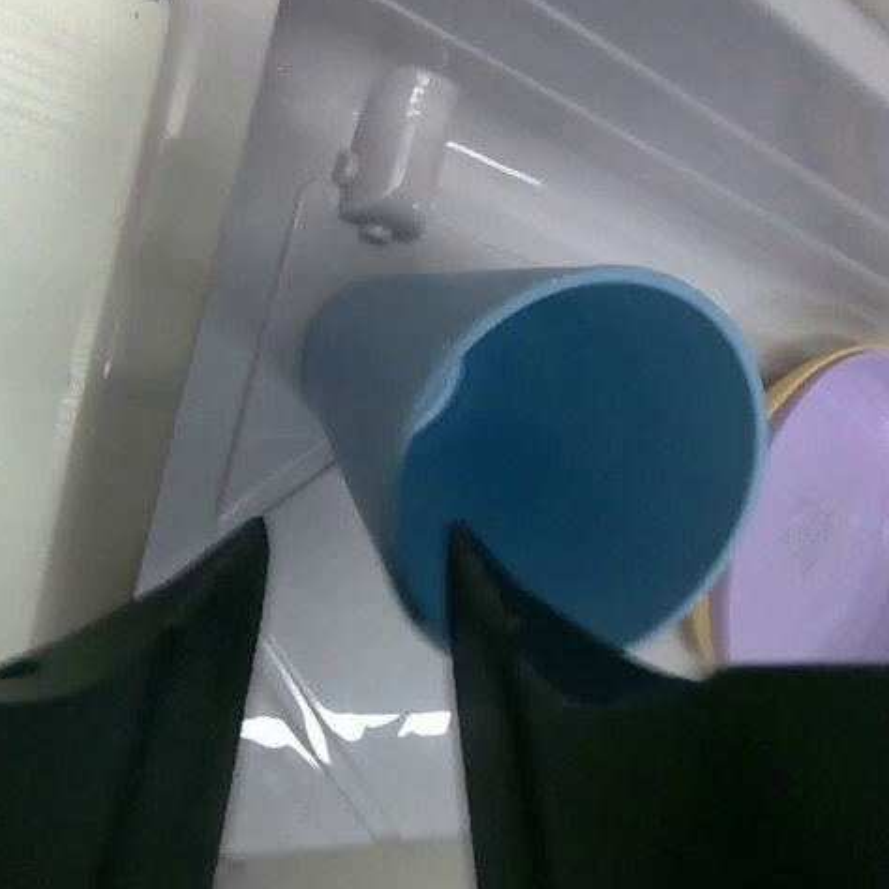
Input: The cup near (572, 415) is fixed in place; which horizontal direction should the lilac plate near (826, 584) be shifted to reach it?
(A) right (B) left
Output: B
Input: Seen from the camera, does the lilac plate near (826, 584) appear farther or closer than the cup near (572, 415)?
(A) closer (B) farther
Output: B
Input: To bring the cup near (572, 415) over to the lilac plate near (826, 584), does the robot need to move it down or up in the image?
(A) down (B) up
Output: A
